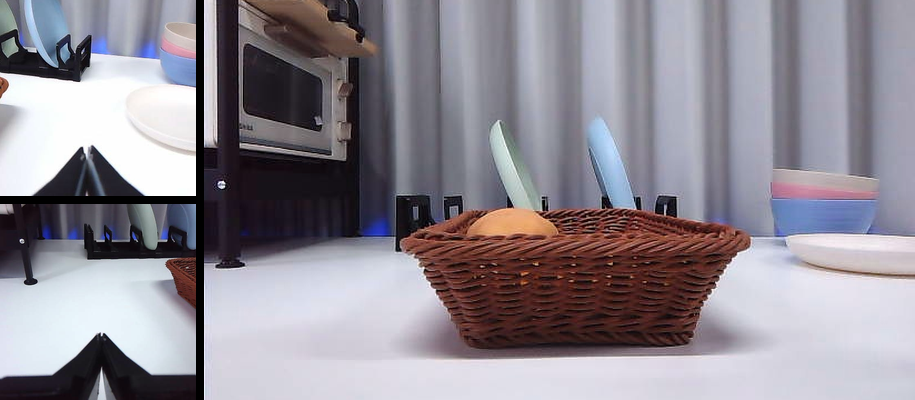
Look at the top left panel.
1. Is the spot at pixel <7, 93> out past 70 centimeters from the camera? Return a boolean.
false
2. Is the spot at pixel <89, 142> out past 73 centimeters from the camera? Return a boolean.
false
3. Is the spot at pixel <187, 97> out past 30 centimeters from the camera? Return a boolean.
true
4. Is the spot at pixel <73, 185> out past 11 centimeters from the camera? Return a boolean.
false
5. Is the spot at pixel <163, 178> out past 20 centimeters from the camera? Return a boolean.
true
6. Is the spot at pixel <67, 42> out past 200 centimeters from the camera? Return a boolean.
false
